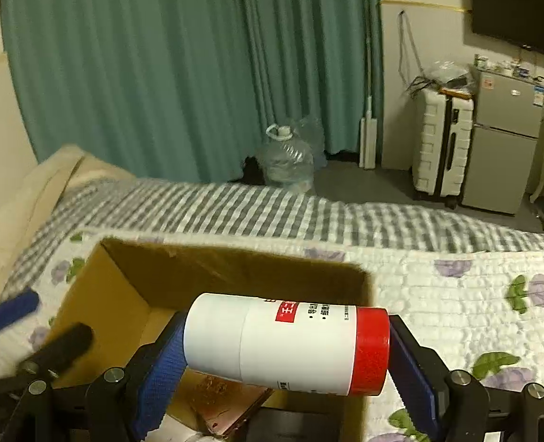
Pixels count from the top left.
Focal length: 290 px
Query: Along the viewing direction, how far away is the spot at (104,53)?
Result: approx. 926 millimeters
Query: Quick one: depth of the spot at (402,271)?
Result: approx. 277 millimeters
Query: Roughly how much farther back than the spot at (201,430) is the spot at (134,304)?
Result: approx. 73 millimeters
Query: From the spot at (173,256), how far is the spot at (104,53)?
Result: approx. 1208 millimeters
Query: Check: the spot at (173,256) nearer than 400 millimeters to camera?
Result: yes
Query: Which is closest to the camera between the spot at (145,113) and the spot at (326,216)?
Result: the spot at (326,216)
